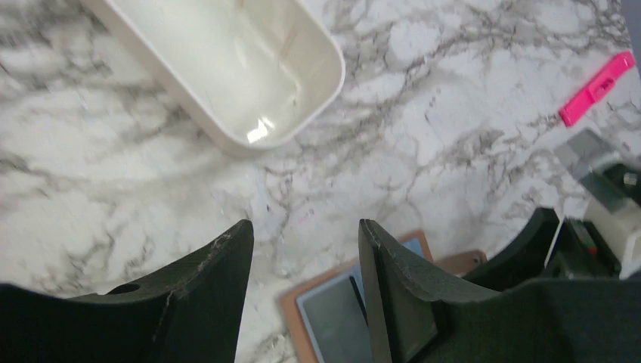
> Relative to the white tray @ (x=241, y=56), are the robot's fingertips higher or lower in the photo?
Lower
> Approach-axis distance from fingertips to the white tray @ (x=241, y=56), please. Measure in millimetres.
189 millimetres
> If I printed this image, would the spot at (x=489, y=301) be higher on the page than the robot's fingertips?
No
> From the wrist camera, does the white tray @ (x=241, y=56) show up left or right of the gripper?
Left
